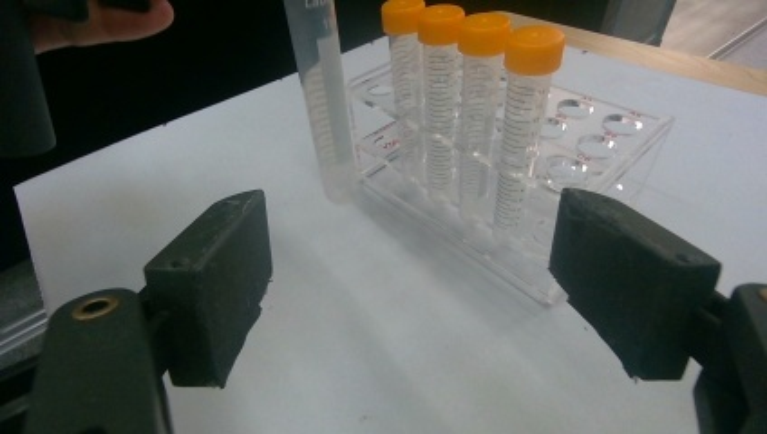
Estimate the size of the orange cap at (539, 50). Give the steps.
Physical size ≈ 1.9 cm
Endpoints: (507, 50), (563, 50)
Size in pixels = 563 - 507 = 56 px
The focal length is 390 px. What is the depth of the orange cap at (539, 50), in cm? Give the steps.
Distance from the camera = focal length · physical size / size in pixels = 390 · 1.9 / 56 = 13.2 cm
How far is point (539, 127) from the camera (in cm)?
16.4
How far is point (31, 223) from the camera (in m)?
0.285
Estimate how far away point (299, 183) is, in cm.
29.1
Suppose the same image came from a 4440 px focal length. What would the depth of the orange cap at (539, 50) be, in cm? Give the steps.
Distance from the camera = focal length · physical size / size in pixels = 4440 · 1.9 / 56 = 150.6 cm
